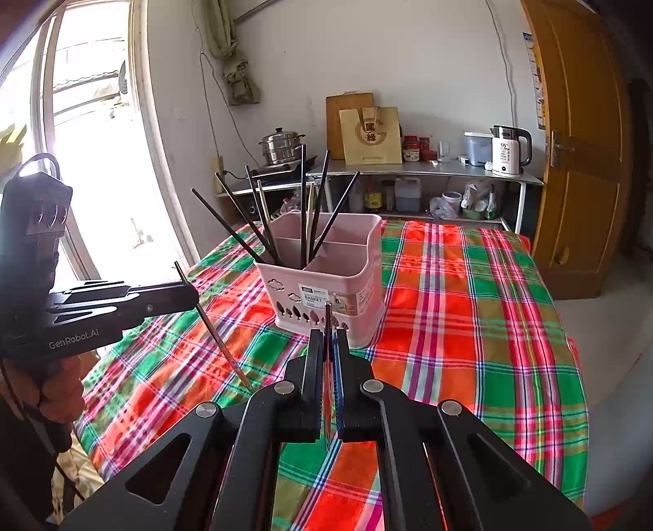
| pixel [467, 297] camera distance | 13.4 inches |
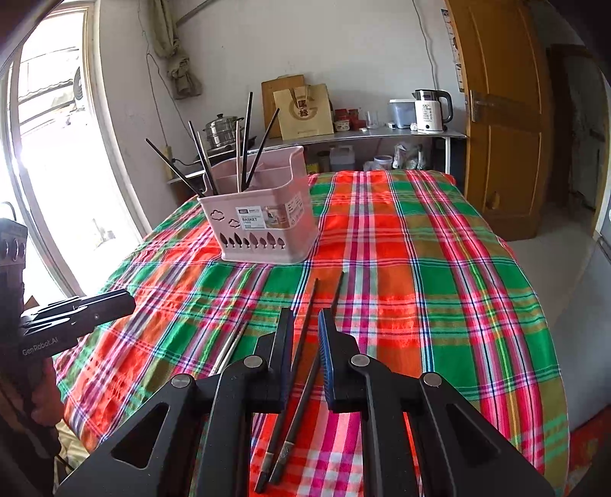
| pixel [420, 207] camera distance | 15.0 inches |
